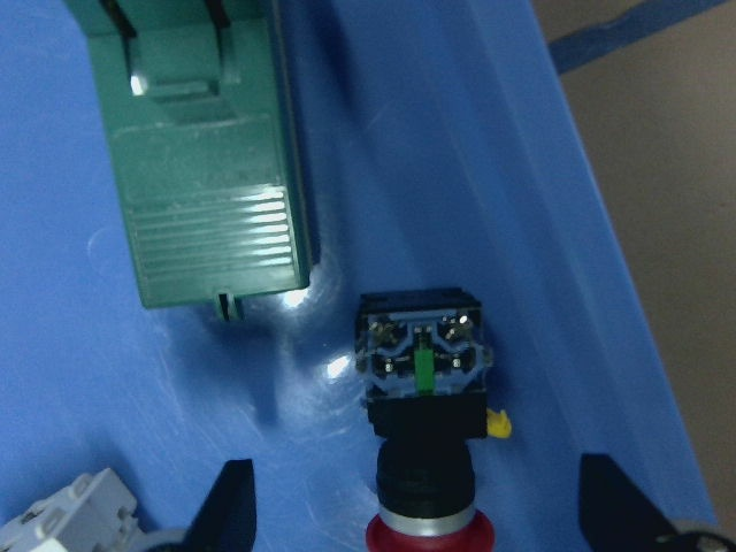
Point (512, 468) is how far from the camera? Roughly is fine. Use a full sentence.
The distance from the camera to point (512, 468) is 18 cm.

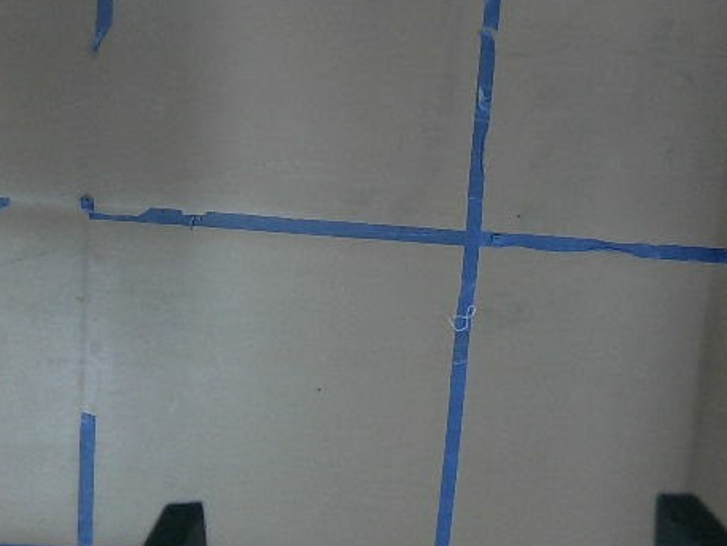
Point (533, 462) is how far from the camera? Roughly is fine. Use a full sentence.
The distance from the camera to point (533, 462) is 51 cm.

